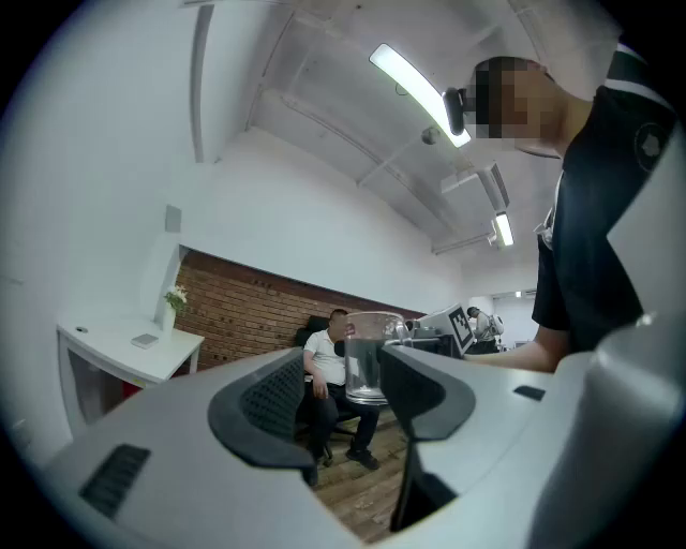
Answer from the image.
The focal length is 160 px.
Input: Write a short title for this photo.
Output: Gripper's view of an indoor workspace
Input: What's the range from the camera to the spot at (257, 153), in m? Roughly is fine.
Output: 1.4 metres.
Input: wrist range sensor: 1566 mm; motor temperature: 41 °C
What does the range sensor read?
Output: 1566 mm
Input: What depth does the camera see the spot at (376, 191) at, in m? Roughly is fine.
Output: 2.3 metres.
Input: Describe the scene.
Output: A wide-angle view shows a white-walled room with a brick section, seen past a gripper with dark jaws around a clear vessel. A person in a dark short-sleeved top stands close by on the right, while another in a white top sits on a chair in the background. A white table with a small flowering plant stands on the left.
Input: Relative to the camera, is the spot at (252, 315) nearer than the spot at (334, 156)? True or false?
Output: True.
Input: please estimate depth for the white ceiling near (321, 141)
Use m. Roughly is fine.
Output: 1.7 metres.
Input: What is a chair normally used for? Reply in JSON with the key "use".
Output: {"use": "sitting on"}
